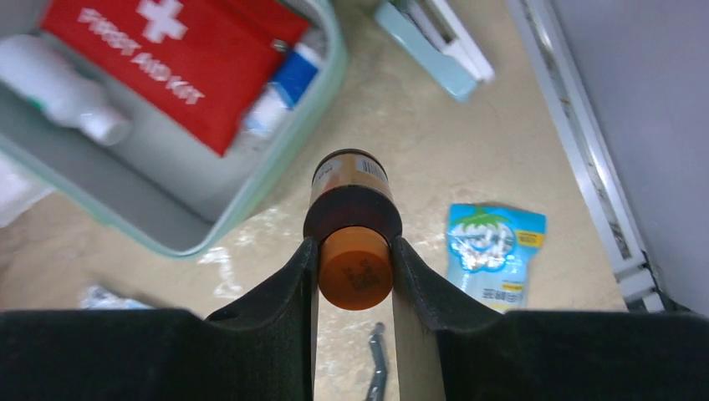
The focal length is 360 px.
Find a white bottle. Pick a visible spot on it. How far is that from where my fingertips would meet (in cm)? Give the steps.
Where the fingertips would meet: at (357, 243), depth: about 15.0 cm
White bottle: at (38, 74), depth: about 28.7 cm
Ahead = object depth - fingertip depth = 28.7 - 15.0 = 13.7 cm
Right of the fingertips: about -25.7 cm
Down from the fingertips: about -12.0 cm
Total distance = sqrt(ahead^2 + right^2 + down^2) = sqrt(13.7^2 + (-25.7)^2 + (-12.0)^2) = 31.5 cm
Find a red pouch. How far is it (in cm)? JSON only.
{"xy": [188, 49], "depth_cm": 29.0}
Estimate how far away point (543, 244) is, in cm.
34.9
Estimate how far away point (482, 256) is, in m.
0.337
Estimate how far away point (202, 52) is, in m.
0.290
